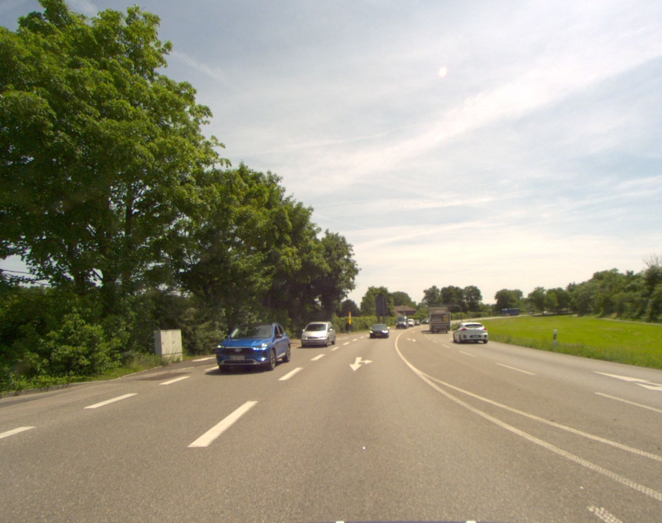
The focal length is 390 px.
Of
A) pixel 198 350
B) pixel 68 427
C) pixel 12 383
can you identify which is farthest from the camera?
pixel 198 350

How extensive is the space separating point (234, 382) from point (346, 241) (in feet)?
130

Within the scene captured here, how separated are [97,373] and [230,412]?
774 centimetres

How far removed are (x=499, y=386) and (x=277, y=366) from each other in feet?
28.8

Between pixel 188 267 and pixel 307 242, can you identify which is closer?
pixel 188 267

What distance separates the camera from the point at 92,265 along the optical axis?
1363 cm

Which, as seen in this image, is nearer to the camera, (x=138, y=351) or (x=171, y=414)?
(x=171, y=414)

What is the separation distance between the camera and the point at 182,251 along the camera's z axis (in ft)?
58.2

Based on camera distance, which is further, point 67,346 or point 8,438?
point 67,346

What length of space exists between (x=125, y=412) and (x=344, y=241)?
144 ft

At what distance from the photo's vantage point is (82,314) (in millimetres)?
12711

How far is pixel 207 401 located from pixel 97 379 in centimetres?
626

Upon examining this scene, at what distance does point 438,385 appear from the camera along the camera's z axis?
9400 millimetres

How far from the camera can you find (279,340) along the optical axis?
13.7m

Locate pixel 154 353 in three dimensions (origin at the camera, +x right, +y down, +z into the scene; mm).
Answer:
(-7019, 3683, 15238)

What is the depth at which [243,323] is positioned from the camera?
2241 cm

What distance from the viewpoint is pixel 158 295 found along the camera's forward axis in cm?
1759

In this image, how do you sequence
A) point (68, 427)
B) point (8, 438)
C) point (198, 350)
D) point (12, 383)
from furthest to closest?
point (198, 350), point (12, 383), point (68, 427), point (8, 438)

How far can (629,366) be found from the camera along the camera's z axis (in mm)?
12342

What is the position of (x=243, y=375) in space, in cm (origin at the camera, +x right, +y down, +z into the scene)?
(-289, 378, 1250)

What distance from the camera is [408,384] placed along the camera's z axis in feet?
32.3

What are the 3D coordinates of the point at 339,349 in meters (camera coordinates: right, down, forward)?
(0.59, 5.45, 23.57)

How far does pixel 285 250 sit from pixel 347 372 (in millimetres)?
17775
